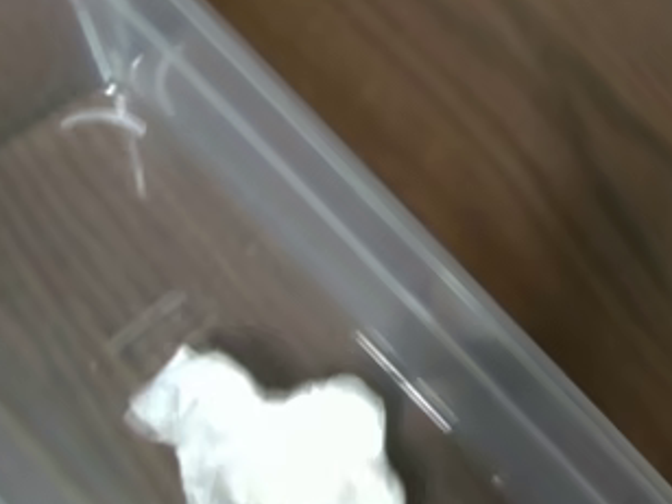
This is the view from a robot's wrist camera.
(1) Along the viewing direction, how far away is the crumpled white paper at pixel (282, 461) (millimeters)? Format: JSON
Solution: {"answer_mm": 248}
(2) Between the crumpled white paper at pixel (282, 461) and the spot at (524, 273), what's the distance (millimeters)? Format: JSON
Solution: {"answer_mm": 129}
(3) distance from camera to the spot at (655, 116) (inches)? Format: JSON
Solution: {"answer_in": 13.1}
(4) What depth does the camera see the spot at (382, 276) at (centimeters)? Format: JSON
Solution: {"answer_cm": 21.9}
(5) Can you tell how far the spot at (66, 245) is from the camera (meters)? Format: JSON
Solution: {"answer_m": 0.285}
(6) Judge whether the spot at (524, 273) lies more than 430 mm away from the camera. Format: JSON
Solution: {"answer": false}
